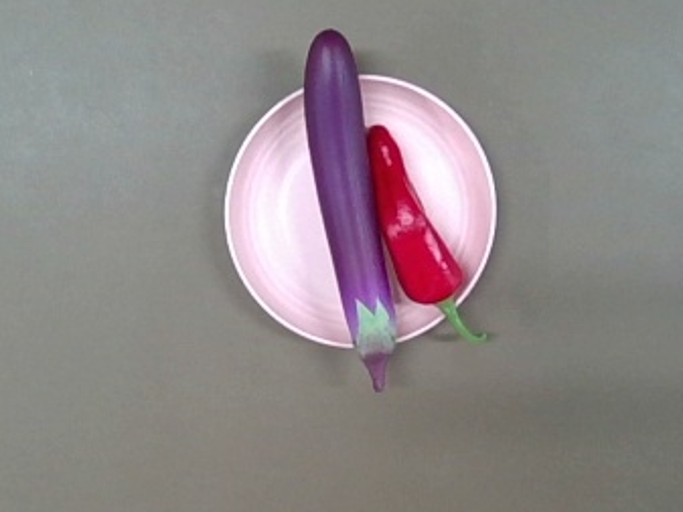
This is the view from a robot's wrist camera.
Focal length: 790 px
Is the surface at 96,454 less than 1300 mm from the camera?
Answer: Yes
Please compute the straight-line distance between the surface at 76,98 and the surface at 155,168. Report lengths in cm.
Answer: 7.7 cm
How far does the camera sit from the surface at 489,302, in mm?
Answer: 615 mm
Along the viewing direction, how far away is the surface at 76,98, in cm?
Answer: 58.9 cm
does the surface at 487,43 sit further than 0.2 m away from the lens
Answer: Yes
